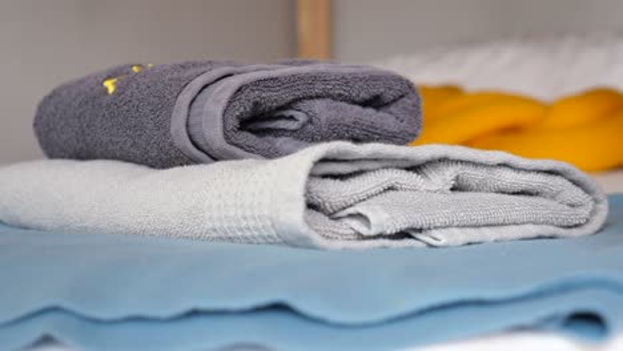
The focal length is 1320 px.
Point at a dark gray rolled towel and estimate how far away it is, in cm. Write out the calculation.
Location: (224, 112)
Opposite edges: (35, 120), (418, 101)
Apparent span = √((418 − 35)² + (120 − 101)²) = 383 px
Physical span ≈ 25.0 cm
Depth = focal length × physical span / apparent span = 1320 × 25.0 / 383 = 86.2 cm
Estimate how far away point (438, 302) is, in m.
0.63
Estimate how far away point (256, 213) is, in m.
0.72
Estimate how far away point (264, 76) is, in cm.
83.0
